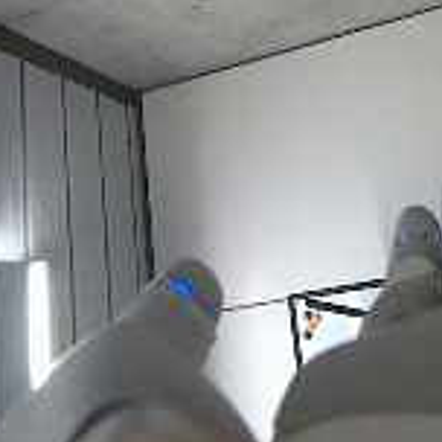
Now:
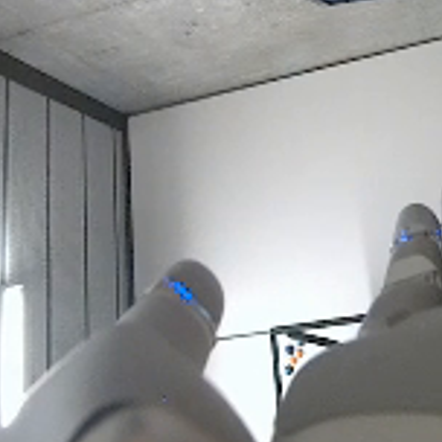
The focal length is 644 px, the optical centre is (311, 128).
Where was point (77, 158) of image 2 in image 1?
[93, 136]
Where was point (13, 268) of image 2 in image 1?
[36, 246]
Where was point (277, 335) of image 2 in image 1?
[294, 303]
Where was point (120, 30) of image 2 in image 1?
[131, 7]
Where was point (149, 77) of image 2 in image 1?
[161, 52]
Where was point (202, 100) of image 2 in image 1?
[214, 74]
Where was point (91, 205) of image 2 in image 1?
[108, 180]
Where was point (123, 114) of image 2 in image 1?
[136, 91]
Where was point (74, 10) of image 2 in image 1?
out of view
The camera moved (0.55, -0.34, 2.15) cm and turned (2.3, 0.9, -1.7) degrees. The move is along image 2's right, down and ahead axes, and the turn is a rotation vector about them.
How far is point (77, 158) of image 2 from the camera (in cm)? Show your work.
In image 1: (93, 136)
Lens distortion: small
With the camera's turn undone = (93, 136) rotated by (-2.3, -0.9, 1.7) degrees = (81, 155)
Parallax in x = 81 - 77 = 4 px, too small to triangulate
Estimated depth: about 234.2 cm
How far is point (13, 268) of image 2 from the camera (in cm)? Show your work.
In image 1: (36, 246)
Lens distortion: small, but non-square pixels can throw off triangulation
Estimated depth: about 196.0 cm
